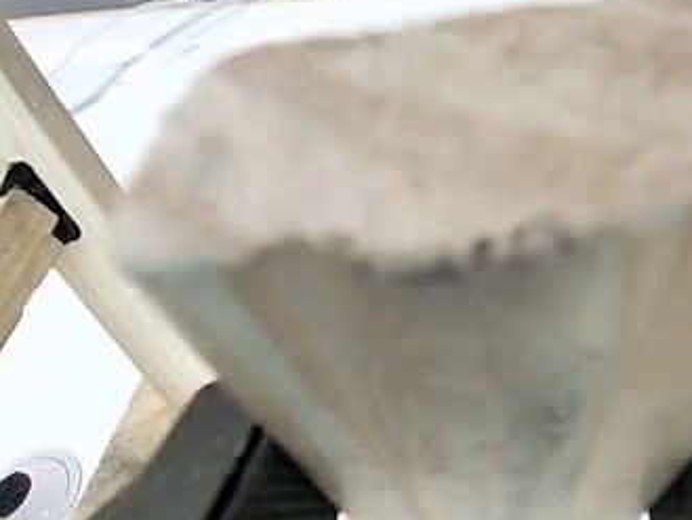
The spot at (263,20) and the spot at (497,516) differ in depth, and the closer of them is the spot at (497,516).
In this image, the depth of the spot at (22,106) is roughly 20.8 cm.
Relative to the camera, the spot at (87,493) sits at a depth of 30.9 cm.
The distance from the spot at (22,106) to the spot at (314,11) is 50.3 cm.
By my estimate, the spot at (118,70) is 67.6 cm from the camera.
The z-distance from the camera to the spot at (577,443) is 5.6 cm.
The spot at (314,11) lies at roughly 66.6 cm from the camera.
